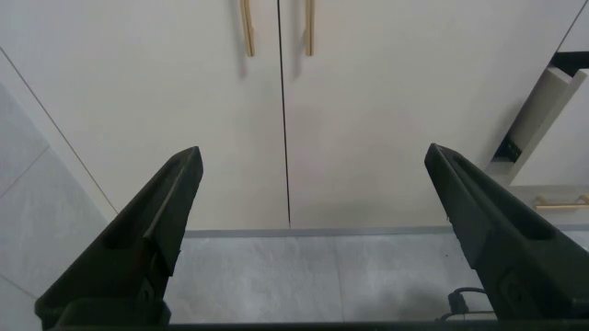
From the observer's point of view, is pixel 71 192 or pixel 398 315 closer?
pixel 71 192

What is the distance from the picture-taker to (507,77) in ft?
1.603

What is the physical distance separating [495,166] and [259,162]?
0.490 meters

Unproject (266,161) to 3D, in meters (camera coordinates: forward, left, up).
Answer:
(0.612, 0.055, 0.018)

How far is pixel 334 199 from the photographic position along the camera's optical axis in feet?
2.298

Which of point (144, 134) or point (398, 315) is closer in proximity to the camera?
point (144, 134)

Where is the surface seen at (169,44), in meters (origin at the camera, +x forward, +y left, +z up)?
(0.440, 0.181, 0.184)

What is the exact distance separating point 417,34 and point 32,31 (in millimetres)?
551

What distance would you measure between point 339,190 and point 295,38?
0.354 m

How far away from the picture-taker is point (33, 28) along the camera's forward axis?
42.3cm

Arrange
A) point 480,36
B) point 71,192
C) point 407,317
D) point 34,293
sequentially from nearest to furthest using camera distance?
point 480,36, point 34,293, point 71,192, point 407,317

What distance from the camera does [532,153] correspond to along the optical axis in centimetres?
54.0

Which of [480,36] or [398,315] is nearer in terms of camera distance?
[480,36]

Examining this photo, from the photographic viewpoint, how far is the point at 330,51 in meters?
0.454

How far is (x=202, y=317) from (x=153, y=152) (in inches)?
17.08

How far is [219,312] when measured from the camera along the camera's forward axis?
29.81 inches

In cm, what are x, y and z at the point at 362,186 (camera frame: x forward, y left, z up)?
(67.0, -15.1, -3.6)

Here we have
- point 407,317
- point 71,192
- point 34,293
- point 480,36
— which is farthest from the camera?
point 407,317

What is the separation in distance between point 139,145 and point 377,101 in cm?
44.8

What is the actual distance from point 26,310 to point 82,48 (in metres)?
0.459

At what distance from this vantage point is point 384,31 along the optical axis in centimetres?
43.3

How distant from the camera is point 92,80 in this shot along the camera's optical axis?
1.576ft

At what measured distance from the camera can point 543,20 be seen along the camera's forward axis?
0.425 m
